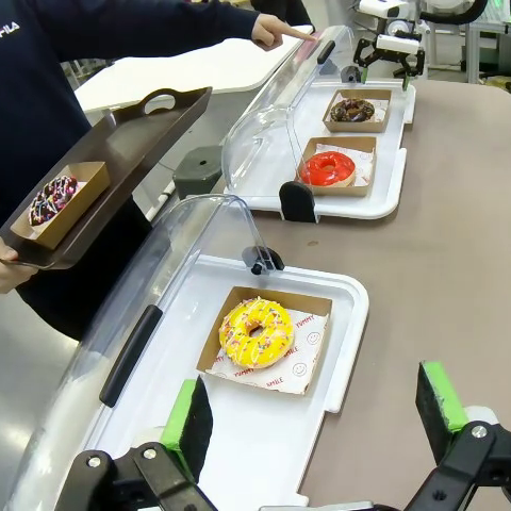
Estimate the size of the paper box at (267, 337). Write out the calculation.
Physical size ~ 14.3 cm
Edge pixels: (213, 325), (321, 349)
Apparent size = sqrt((321 - 213)**2 + (349 - 325)**2) = 111 px
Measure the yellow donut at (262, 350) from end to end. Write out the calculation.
Physical size ~ 9.0 cm
Edge pixels: (231, 359), (282, 308)
Apparent size = sqrt((282 - 231)**2 + (359 - 308)**2) = 72 px
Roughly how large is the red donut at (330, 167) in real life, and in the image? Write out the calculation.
Physical size ~ 8.6 cm
Edge pixels: (305, 168), (355, 168)
Apparent size = 355 - 305 = 50 px
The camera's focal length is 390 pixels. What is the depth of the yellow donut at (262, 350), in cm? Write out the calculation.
Distance from the camera = focal length * physical size / apparent size = 390 * 9.0 / 72 = 48.8 cm
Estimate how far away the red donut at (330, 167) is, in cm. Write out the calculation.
Distance from the camera = focal length * physical size / apparent size = 390 * 8.6 / 50 = 67.1 cm
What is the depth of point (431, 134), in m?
0.721
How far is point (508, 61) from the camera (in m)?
2.221
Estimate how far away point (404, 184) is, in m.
0.639
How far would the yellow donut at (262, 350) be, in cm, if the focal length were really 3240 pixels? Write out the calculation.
Distance from the camera = focal length * physical size / apparent size = 3240 * 9.0 / 72 = 405.0 cm
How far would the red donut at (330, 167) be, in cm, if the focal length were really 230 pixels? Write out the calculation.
Distance from the camera = focal length * physical size / apparent size = 230 * 8.6 / 50 = 39.6 cm
